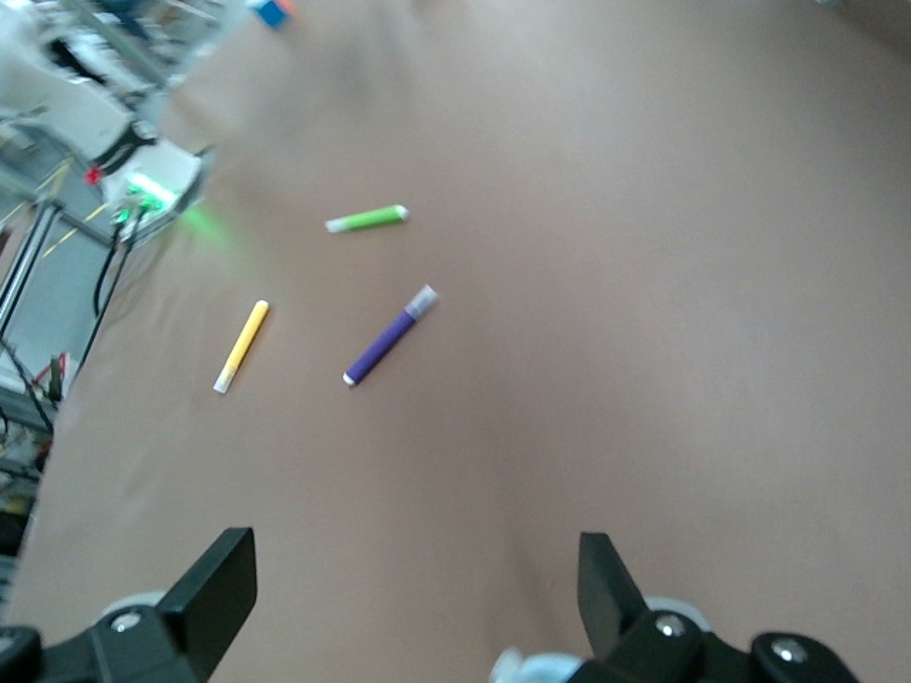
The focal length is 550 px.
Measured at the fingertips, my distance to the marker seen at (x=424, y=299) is 16.7 inches.
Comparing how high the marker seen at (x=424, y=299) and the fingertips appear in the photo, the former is higher.
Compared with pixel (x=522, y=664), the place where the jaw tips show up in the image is higher.
